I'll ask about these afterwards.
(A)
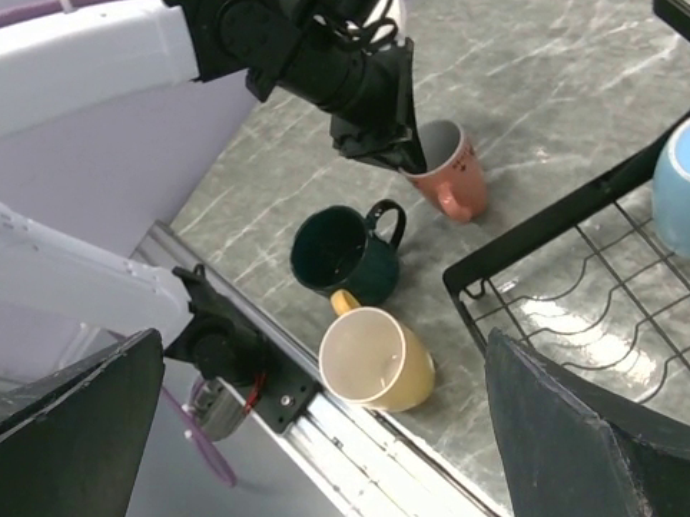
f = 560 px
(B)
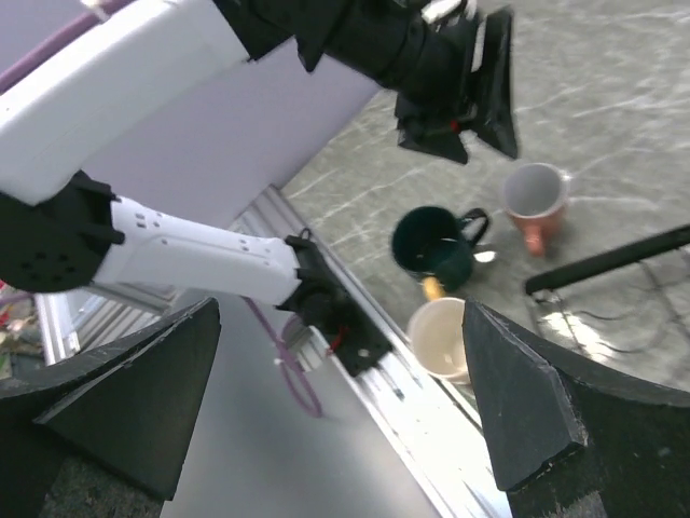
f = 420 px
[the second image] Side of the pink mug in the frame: right.
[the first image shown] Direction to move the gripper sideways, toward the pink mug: right.
